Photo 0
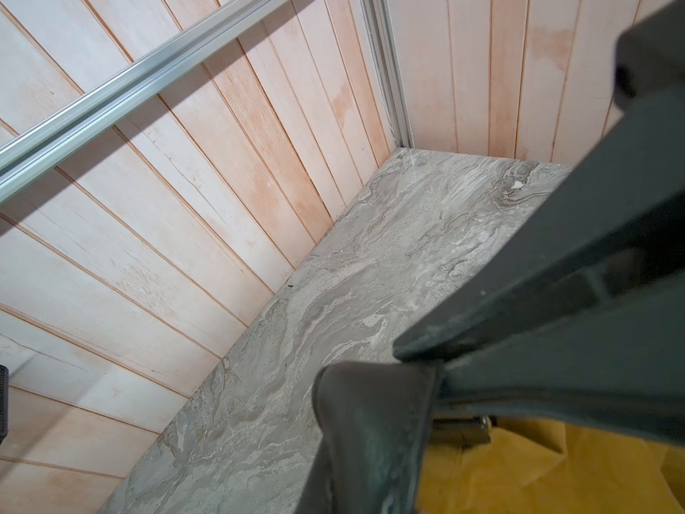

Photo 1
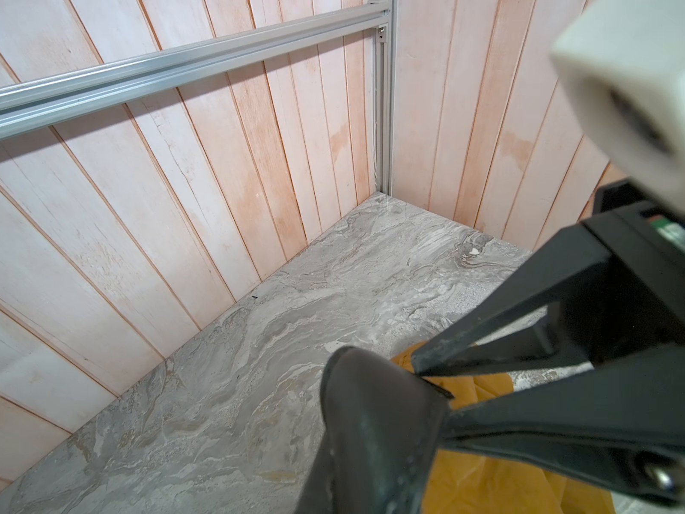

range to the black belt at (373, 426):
7 centimetres
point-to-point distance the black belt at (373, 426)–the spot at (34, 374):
49 centimetres
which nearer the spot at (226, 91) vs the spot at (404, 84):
The spot at (226, 91)
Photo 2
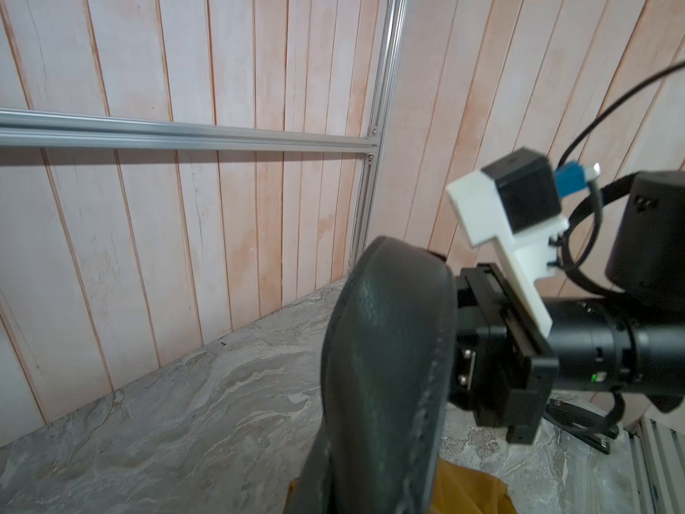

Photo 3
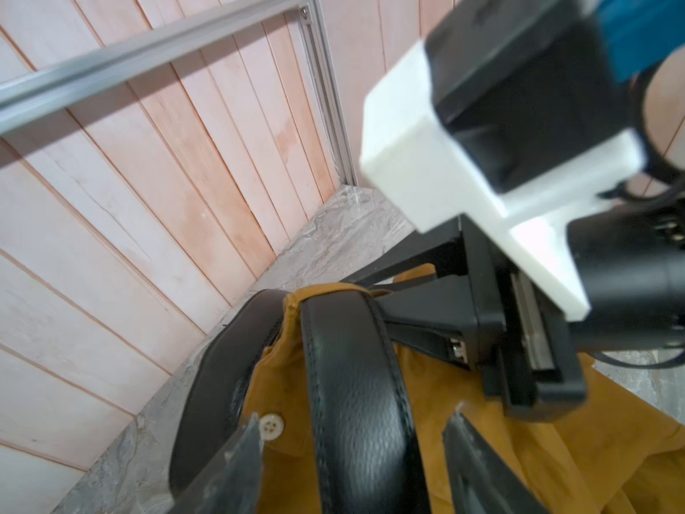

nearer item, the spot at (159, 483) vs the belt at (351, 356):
The belt at (351, 356)
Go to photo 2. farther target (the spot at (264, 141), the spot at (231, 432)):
The spot at (264, 141)
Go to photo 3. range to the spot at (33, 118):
29 centimetres
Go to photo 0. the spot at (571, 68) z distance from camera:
44 centimetres
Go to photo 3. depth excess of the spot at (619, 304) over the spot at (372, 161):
3 centimetres
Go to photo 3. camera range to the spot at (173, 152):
42 centimetres
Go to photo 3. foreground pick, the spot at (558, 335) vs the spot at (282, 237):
The spot at (558, 335)
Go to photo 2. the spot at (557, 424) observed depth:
48 centimetres
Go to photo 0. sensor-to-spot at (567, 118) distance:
49 centimetres
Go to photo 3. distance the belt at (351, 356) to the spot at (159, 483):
43 centimetres
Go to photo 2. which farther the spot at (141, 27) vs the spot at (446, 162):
The spot at (446, 162)
